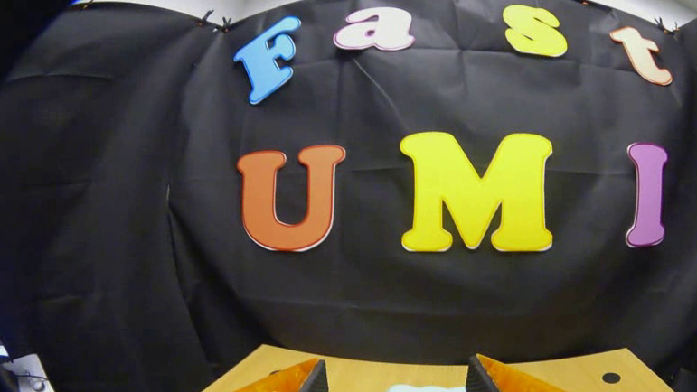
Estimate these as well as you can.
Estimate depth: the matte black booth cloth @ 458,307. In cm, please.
54.4
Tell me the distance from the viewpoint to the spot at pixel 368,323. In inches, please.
24.2
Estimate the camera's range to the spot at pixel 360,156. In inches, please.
26.2
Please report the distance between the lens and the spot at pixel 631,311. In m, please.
0.393
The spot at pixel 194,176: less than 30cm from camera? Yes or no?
No.
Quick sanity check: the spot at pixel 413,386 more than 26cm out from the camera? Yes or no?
Yes.
